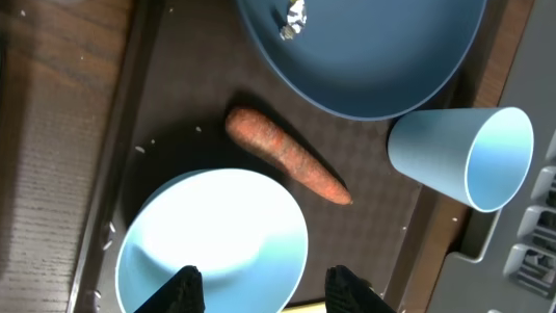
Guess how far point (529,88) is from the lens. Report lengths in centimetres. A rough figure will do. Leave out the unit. 36
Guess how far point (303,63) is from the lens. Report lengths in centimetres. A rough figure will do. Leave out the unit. 24
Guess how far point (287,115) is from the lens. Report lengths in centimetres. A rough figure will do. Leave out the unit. 25
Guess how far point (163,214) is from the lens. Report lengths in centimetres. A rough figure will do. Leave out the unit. 21
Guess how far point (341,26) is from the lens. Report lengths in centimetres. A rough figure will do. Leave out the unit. 26
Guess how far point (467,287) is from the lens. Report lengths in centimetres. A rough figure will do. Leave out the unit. 36
